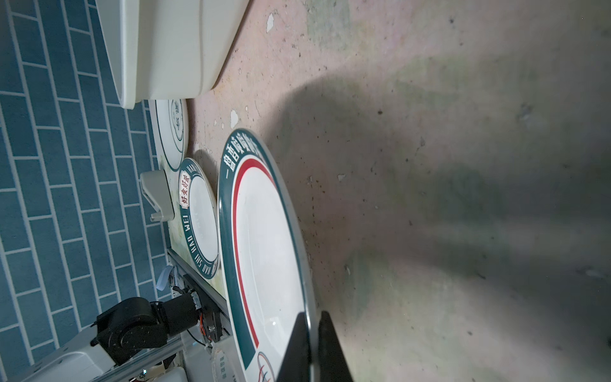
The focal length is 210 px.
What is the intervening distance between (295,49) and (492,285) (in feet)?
0.579

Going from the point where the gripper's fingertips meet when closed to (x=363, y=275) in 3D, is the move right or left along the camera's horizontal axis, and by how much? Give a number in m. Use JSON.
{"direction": "right", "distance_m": 0.036}

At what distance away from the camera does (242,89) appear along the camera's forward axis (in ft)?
0.720

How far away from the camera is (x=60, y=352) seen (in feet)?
1.025

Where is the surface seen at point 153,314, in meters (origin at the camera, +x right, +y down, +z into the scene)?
(-0.275, 0.188, 0.376)

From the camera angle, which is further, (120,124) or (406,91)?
(120,124)

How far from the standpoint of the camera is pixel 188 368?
26.62 inches

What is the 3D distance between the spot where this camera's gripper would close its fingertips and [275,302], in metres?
0.065

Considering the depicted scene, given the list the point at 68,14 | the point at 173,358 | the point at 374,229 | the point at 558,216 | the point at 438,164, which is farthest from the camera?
the point at 173,358

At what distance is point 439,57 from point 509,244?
0.082 meters

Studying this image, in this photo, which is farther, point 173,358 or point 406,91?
point 173,358

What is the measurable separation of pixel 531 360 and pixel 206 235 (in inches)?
15.15

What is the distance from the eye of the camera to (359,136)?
5.17 inches

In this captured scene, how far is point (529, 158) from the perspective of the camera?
82 mm

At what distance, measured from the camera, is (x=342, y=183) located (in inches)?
5.69

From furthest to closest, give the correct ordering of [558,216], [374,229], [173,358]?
1. [173,358]
2. [374,229]
3. [558,216]

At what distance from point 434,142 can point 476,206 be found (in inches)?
1.29

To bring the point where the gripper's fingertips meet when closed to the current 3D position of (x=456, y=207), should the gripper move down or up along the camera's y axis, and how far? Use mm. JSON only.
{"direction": "up", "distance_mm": 47}

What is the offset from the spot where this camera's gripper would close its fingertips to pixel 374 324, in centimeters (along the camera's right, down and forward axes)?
(4.4, 2.7, 4.8)

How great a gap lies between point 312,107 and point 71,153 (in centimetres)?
68.7

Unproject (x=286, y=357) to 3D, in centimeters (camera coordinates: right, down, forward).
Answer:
(-0.8, 4.8, 6.9)

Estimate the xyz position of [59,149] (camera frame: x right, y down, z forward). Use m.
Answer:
(-0.591, -0.112, 0.507)

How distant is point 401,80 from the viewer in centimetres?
11.1

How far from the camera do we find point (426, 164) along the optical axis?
10.7 centimetres

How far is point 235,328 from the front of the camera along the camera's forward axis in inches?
7.29

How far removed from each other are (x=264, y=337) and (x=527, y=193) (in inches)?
6.73

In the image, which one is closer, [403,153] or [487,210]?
[487,210]
